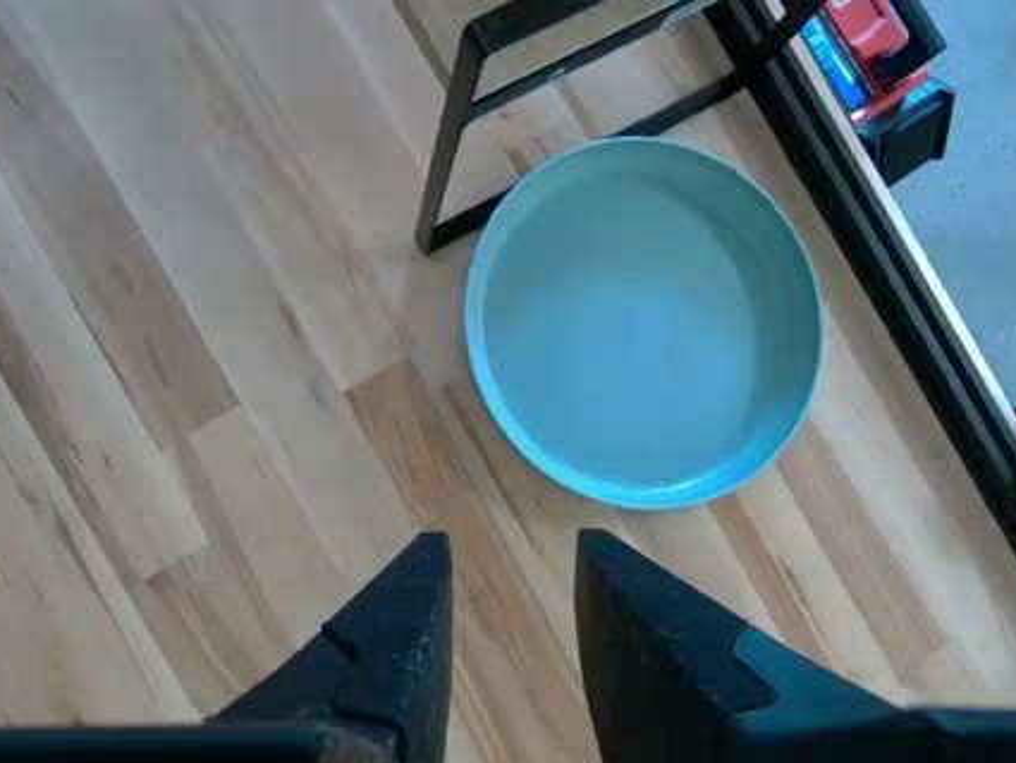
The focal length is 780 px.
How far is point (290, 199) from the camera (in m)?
0.383
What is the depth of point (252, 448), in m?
0.372
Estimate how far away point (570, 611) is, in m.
0.388
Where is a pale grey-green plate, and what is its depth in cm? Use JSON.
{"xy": [646, 321], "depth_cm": 40.2}
